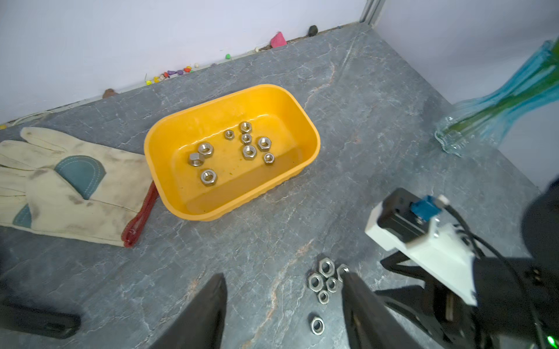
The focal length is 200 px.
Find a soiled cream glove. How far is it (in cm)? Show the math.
Position in the image: (78, 188)
Opposite edges: (68, 237), (82, 141)
Size in pixels = √((82 − 68)² + (237 − 141)²) = 97 px
Real size ≈ 14.6 cm
Distance = focal length × real size / size in pixels = 200 × 14.6 / 97 = 30.1 cm
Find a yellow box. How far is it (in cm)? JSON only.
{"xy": [265, 106], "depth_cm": 38.2}
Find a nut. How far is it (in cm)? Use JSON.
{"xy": [315, 278], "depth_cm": 29.6}
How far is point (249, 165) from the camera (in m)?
0.35
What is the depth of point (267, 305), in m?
0.27
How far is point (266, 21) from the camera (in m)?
0.47
